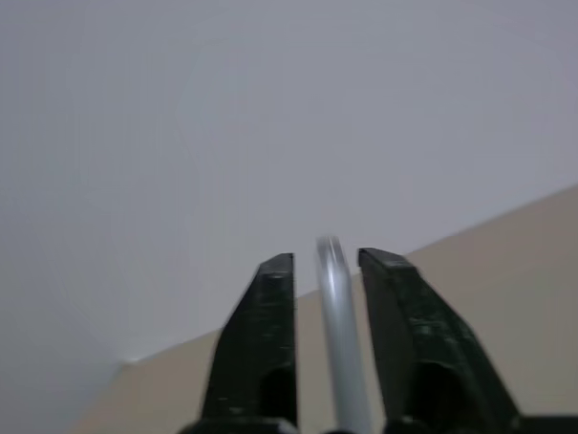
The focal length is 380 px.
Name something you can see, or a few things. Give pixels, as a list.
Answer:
- slim grey marker (335, 289)

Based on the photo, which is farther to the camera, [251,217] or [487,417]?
[251,217]

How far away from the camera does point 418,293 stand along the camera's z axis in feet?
0.245

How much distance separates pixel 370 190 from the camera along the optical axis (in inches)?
23.32

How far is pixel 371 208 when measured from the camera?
59.7cm

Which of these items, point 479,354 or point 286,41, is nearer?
point 479,354

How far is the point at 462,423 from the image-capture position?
2.40 inches

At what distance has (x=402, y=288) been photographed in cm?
7.6

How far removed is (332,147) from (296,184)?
0.080 m

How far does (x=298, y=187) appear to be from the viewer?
594 millimetres

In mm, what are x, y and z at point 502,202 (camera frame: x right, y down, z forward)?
(337, -23, 591)

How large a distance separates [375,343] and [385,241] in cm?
53.8

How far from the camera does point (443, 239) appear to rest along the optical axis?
571mm

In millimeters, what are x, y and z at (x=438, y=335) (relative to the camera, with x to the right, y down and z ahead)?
(27, 21, 67)

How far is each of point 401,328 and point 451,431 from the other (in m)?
0.018

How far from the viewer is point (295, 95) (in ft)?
1.858

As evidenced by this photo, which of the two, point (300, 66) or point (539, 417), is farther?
point (300, 66)

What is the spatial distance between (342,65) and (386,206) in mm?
224
